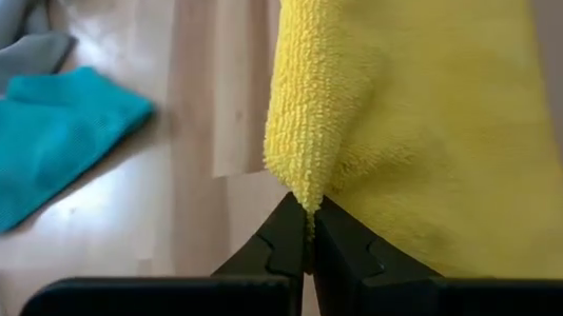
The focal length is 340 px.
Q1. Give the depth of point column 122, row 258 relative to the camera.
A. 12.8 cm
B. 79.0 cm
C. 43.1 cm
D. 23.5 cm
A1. D.

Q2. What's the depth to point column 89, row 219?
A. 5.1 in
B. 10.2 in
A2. B.

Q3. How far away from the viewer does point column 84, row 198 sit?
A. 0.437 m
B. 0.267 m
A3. B.

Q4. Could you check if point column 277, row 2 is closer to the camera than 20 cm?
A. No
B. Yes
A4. A.

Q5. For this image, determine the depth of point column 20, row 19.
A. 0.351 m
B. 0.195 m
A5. A.

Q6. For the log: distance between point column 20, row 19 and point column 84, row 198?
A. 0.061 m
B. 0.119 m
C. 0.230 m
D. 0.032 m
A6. C.

